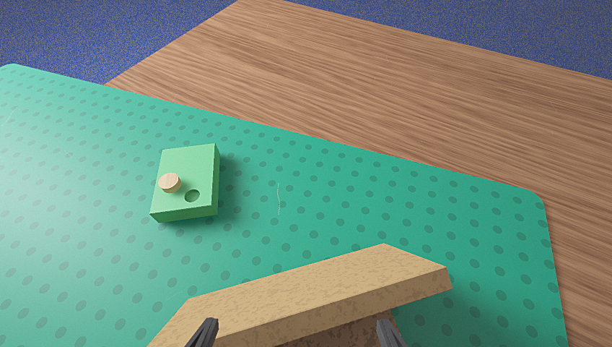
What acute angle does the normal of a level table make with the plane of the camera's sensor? 54°
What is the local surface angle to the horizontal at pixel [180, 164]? 0°
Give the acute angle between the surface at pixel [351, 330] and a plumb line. 90°
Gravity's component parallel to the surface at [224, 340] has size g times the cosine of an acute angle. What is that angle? 60°
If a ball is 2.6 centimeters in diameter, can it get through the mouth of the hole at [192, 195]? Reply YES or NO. NO
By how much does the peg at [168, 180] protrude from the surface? 0.7 centimeters
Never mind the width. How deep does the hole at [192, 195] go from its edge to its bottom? 0.4 centimeters
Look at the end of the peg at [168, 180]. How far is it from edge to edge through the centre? 1.6 centimeters
